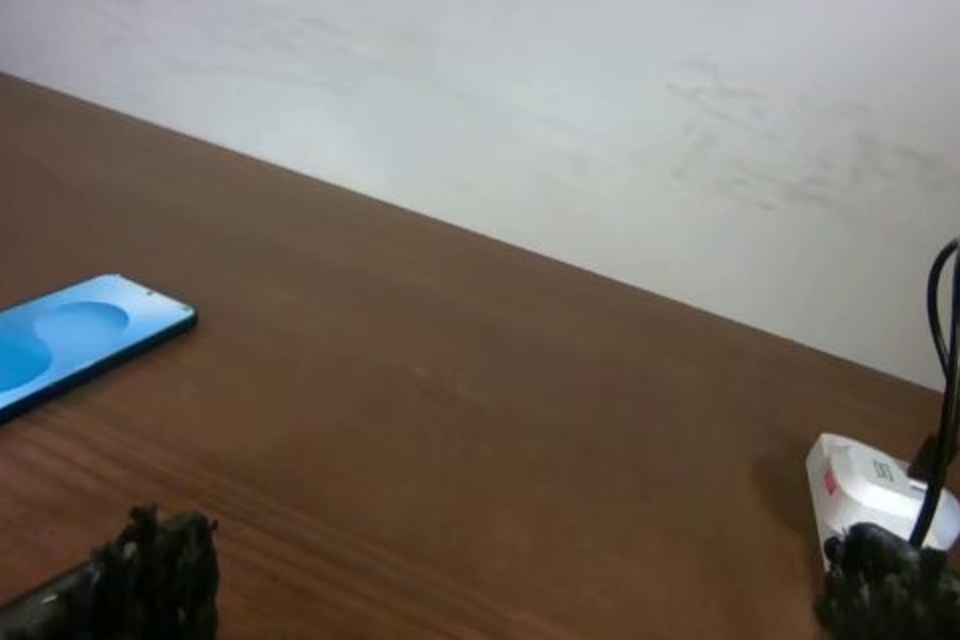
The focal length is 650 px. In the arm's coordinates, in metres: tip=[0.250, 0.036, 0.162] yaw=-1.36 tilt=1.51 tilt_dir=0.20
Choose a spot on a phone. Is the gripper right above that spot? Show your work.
Phone: pixel (3, 363)
Going straight down, the gripper lands: below the picture
Gap right in the picture ≈ -0.236 m
Gap up in the picture ≈ 0.204 m
Picture right, in the arm's axes = (cos(yaw), sin(yaw)) = (cos(-1.36), sin(-1.36)) = (0.209, -0.978)
Picture up, in the arm's axes = (-sin(yaw), cos(yaw)) = (0.978, 0.209)
Move = gap right * picture right + gap up * picture up = -0.236 * (0.209, -0.978) + 0.204 * (0.978, 0.209) = (0.150, 0.273) m
New position = tip + move = (0.250, 0.036) + (0.150, 0.273) = (0.400, 0.309) m
Length of the move = sqrt(0.150^2 + 0.273^2) = 0.311 m
Lined up (within 0.02 m)? 0.311 >= 0.02, so no
